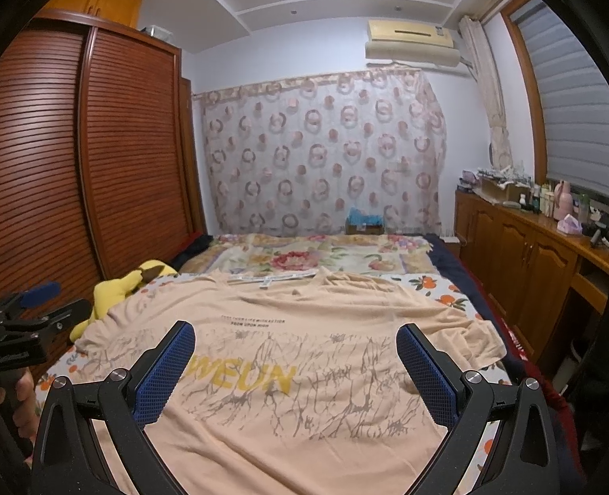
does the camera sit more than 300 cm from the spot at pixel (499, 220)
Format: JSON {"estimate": false}
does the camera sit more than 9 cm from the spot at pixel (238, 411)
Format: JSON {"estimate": true}
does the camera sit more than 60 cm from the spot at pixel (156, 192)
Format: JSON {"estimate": true}
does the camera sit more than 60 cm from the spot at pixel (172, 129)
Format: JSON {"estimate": true}
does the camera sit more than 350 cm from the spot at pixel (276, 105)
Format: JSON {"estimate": false}
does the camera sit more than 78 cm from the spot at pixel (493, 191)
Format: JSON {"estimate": true}
